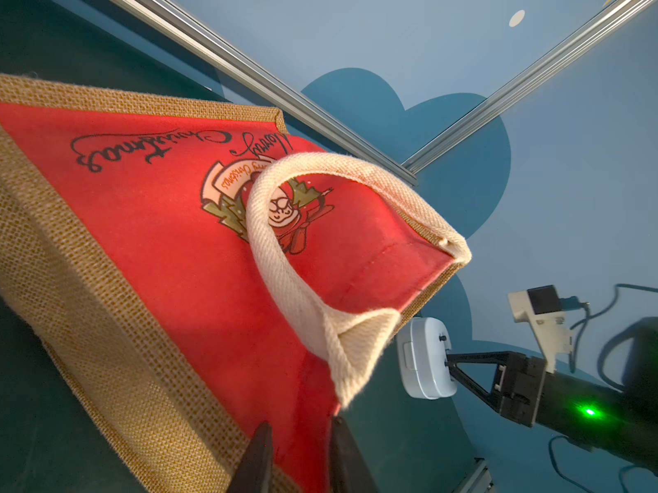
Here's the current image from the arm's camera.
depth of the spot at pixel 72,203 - 110 millimetres
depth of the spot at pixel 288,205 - 191 millimetres
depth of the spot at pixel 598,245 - 558 millimetres
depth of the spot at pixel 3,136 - 109 millimetres
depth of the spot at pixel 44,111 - 128 millimetres
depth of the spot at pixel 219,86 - 444 millimetres
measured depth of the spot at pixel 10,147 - 108 millimetres
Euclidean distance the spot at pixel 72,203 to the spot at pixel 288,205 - 116 millimetres
